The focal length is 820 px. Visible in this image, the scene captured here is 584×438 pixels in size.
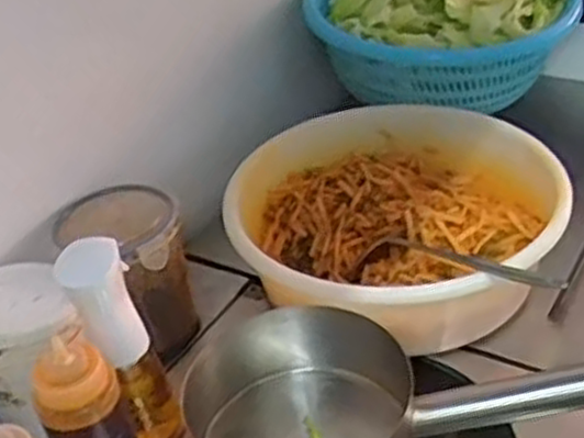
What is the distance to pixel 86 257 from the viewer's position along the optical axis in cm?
68.1

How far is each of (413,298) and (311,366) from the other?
0.457 feet

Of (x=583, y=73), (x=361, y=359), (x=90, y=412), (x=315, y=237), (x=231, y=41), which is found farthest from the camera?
(x=231, y=41)

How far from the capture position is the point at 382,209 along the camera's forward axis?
981 millimetres

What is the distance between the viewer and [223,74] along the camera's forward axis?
5.032 feet

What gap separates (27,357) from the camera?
0.742 m

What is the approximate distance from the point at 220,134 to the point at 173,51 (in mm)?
180

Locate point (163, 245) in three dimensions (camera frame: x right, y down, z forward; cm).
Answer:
(-12.9, 2.7, 82.4)

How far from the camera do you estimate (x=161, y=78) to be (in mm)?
1593

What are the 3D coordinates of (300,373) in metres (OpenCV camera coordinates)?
(0.009, 0.159, 0.835)

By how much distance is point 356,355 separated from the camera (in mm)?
823

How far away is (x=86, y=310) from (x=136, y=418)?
0.137 metres

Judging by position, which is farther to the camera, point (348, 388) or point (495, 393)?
point (348, 388)

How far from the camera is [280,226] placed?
1.012 m

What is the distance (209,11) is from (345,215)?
634 millimetres

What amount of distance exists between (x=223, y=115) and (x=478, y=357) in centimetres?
88.5

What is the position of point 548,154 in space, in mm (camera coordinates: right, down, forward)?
(297, -75, 944)

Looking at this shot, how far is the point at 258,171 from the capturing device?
1007 millimetres

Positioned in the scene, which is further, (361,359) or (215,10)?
(215,10)

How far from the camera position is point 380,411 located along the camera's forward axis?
81.4 centimetres

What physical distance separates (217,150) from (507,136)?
778 mm

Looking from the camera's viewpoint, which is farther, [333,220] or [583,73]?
[583,73]

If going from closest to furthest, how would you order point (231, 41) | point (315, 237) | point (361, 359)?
point (361, 359) → point (315, 237) → point (231, 41)
